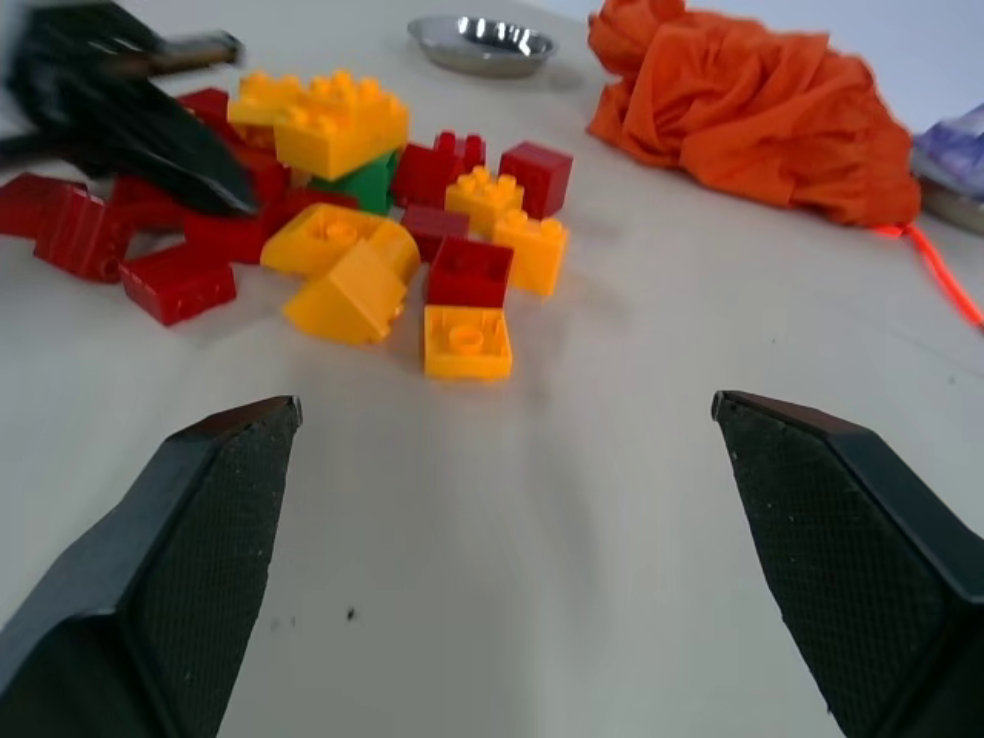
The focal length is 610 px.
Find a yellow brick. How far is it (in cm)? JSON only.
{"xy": [538, 245], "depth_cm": 26.4}
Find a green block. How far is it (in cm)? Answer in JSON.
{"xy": [366, 183], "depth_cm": 29.3}
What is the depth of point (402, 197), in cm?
31.4
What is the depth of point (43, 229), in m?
0.237
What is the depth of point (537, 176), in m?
0.317
